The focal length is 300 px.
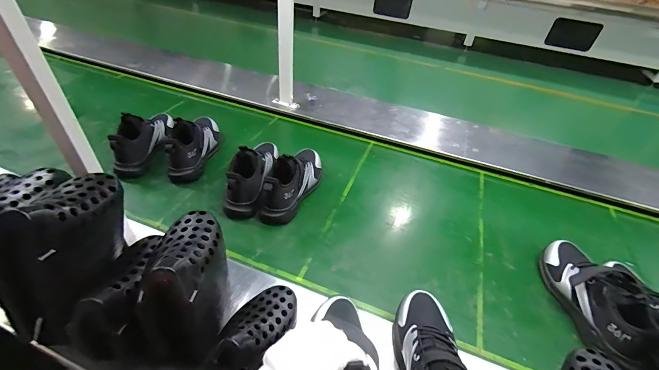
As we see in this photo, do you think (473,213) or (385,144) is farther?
(385,144)

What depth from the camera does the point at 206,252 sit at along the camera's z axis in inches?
14.65

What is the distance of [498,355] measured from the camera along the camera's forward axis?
518mm

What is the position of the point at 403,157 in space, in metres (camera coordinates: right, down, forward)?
(0.227, -0.085, 0.934)

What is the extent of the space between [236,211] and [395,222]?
14.51 inches

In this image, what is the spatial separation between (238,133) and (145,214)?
409 millimetres

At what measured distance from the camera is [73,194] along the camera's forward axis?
0.39m

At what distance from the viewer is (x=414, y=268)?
623 millimetres

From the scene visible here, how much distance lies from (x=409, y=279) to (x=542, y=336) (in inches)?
9.80

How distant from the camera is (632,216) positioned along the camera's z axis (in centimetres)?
80.9

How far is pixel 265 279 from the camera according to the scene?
547 mm

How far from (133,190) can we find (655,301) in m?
1.06

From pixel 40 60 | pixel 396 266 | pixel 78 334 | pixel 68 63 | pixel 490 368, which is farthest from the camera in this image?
pixel 68 63

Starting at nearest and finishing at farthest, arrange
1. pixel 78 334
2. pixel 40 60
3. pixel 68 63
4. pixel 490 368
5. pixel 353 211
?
pixel 40 60 < pixel 78 334 < pixel 490 368 < pixel 353 211 < pixel 68 63

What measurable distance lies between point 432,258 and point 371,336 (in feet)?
0.68

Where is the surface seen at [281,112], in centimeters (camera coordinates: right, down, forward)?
(-17.0, -26.1, 108.8)

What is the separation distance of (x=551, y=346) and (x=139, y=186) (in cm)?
92.5

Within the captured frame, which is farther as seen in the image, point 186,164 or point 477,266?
point 186,164

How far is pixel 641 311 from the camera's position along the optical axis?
484mm

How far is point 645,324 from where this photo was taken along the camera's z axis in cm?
47.6

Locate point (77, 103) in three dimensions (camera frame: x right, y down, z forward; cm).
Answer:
(-85.6, -27.5, 103.5)

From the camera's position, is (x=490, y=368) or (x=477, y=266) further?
(x=477, y=266)

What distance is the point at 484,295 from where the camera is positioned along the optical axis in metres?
0.60
